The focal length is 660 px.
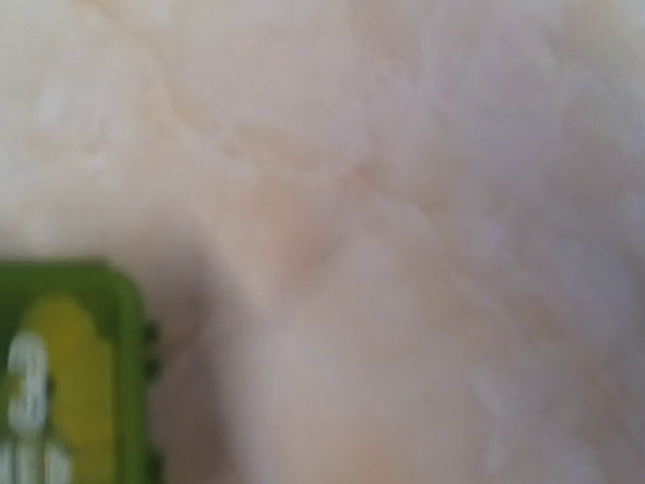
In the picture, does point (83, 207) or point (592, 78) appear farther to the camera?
point (592, 78)

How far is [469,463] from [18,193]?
89mm

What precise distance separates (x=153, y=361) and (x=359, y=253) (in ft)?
0.126

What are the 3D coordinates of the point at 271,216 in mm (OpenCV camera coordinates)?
(-9, -4, 110)

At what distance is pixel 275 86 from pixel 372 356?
0.162 ft

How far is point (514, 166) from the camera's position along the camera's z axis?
120 mm

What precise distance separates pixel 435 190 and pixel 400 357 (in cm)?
3.0

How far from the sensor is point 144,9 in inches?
4.39

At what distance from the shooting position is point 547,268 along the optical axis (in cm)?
11.8

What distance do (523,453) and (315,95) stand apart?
7.3 centimetres

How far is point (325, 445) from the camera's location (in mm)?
105

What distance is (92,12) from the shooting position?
0.360ft

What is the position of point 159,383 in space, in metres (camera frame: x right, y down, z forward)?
(-0.026, 0.023, 0.102)

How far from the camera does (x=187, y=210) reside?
10.7 cm

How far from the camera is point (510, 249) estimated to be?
4.60 inches

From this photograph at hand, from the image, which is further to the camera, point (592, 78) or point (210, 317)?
point (592, 78)

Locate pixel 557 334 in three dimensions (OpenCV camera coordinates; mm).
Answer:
(43, 17, 116)

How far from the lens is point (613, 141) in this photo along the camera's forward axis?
0.410 feet

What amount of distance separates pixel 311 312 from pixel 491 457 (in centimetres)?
4.1

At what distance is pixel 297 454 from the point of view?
10.4 cm
